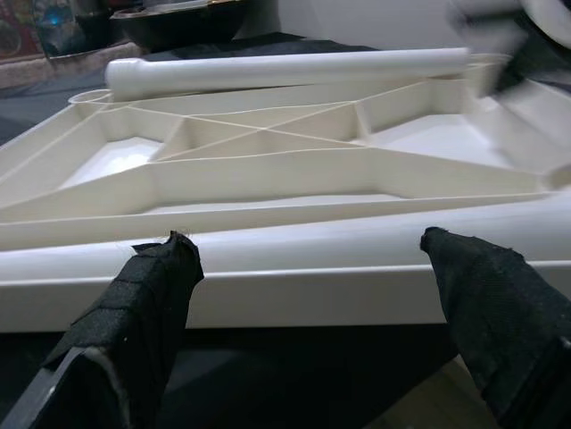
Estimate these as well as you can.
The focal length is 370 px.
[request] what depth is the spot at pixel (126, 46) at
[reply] I'd say 1.036 m.
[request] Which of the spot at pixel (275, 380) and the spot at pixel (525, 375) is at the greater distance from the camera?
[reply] The spot at pixel (275, 380) is farther.
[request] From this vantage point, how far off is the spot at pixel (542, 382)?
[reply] Somewhere near 0.061 m.
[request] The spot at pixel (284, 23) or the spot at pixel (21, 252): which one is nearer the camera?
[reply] Pretty sure it's the spot at pixel (21, 252).
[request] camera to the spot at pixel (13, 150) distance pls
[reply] It's roughly 0.290 m from the lens.
